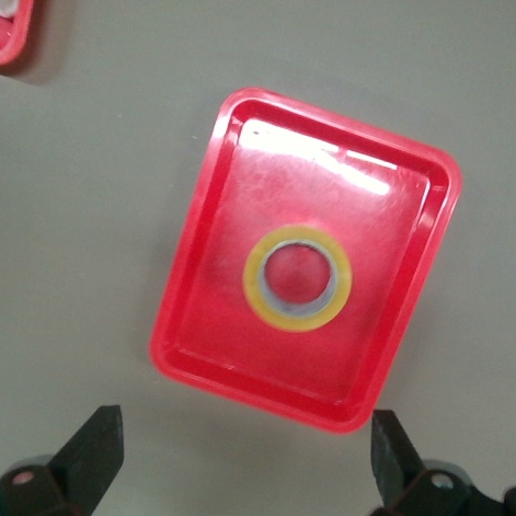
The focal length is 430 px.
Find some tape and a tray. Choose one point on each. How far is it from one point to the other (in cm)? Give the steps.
Tape: pixel (254, 278), depth: about 47.8 cm
Tray: pixel (243, 374), depth: about 50.8 cm
Offset across the image: about 11.6 cm
Depth offset = 50.8 - 47.8 = 3.0 cm
Distance = sqrt(offset across the image^2 + depth offset^2) = sqrt(11.6^2 + 3.0^2) = 12.0 cm
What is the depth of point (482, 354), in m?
0.494
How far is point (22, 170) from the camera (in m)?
0.486
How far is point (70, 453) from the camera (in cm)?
11.9
